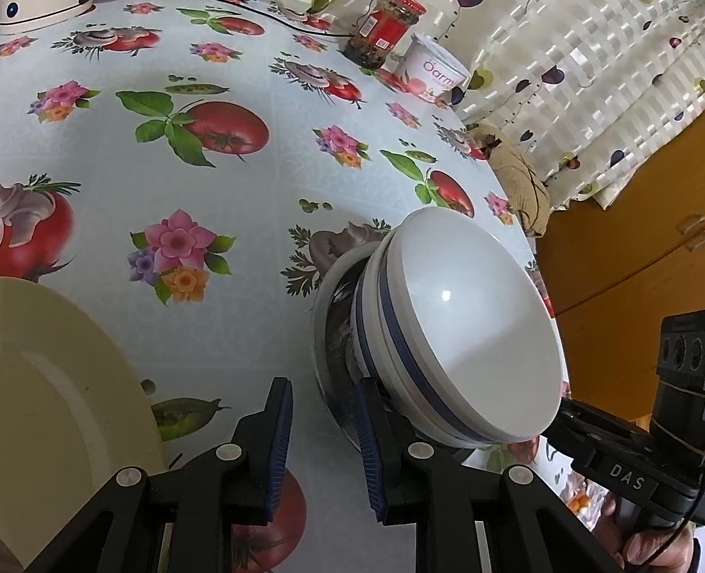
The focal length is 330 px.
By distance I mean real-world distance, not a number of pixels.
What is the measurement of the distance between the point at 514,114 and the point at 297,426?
0.898 m

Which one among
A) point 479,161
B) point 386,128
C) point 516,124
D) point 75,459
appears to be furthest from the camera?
point 516,124

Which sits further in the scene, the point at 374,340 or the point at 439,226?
the point at 439,226

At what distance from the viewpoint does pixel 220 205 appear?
0.612 feet

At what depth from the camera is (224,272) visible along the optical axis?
0.557 feet

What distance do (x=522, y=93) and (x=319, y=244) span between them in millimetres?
781

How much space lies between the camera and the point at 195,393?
0.444 ft

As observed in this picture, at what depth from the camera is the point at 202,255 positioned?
16.7cm

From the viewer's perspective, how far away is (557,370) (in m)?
0.135

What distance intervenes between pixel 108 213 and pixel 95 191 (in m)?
0.020

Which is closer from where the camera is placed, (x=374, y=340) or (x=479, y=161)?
(x=374, y=340)

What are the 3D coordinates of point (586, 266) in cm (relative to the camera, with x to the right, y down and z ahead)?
(73.6, -7.3, 85.4)

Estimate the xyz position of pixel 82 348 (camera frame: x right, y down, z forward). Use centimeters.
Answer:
(-10.1, 2.2, 9.3)

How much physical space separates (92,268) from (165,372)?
2.62 inches

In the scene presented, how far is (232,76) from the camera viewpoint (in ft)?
0.829

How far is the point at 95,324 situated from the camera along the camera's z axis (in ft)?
0.318

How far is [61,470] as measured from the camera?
0.267ft

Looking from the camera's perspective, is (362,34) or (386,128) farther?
(362,34)

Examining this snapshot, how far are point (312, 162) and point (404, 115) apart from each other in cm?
22.0

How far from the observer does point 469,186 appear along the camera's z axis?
39.4cm

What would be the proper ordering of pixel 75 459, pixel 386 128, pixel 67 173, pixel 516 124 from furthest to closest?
pixel 516 124 > pixel 386 128 > pixel 67 173 > pixel 75 459

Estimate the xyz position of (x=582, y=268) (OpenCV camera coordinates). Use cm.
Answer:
(72.5, -6.5, 86.5)

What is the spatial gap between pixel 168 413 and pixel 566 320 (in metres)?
1.100
